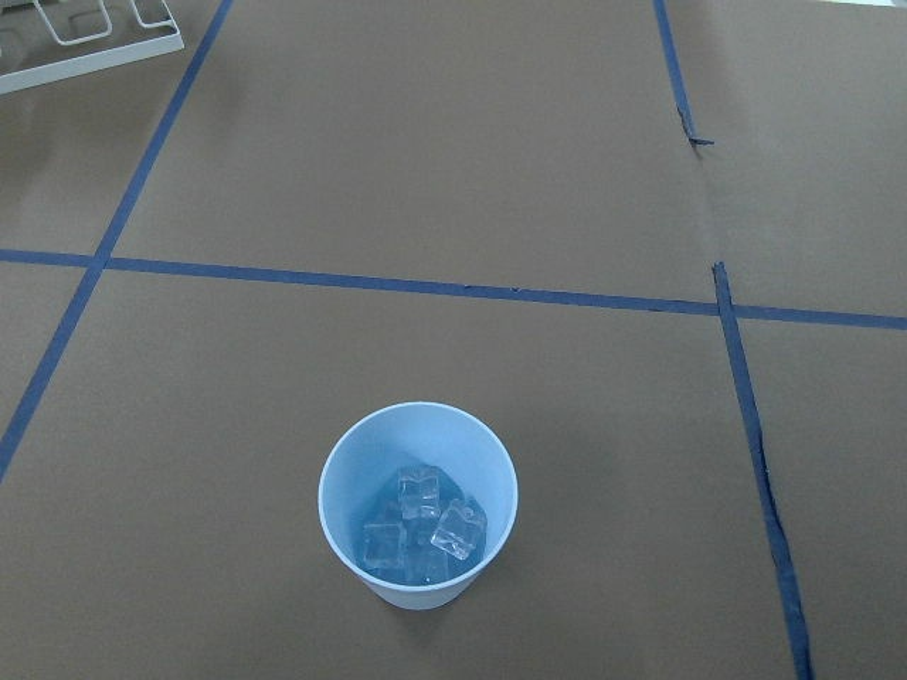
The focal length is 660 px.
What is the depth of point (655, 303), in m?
0.419
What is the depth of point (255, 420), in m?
0.362
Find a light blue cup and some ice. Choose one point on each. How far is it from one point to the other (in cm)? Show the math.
Light blue cup: pixel (440, 435), depth ≈ 29.5 cm
Ice: pixel (458, 534), depth ≈ 30.5 cm
Difference in the image plane ≈ 4.8 cm
Depth difference = 30.5 − 29.5 = 1.0 cm
Total distance = √(difference in the image plane² + depth difference²) = √(4.8² + 1.0²) = 4.9 cm
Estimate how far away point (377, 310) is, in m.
0.407
